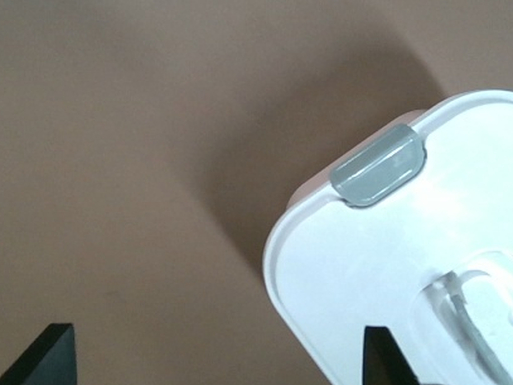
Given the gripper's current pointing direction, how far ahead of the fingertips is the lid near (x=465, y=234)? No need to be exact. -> About 7 inches.
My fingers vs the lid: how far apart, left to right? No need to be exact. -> Right by 6 inches.
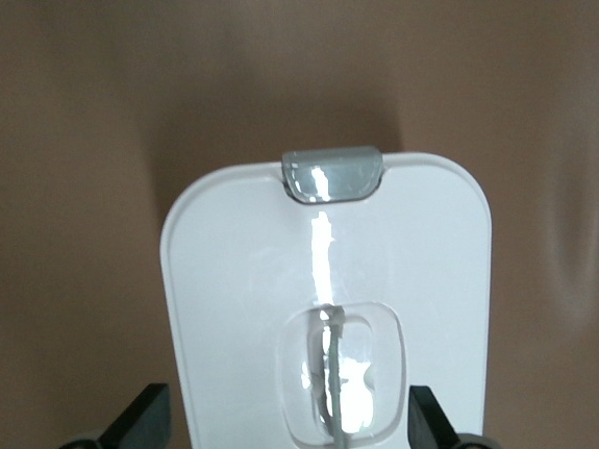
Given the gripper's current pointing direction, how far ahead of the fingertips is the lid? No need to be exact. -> About 5 inches.
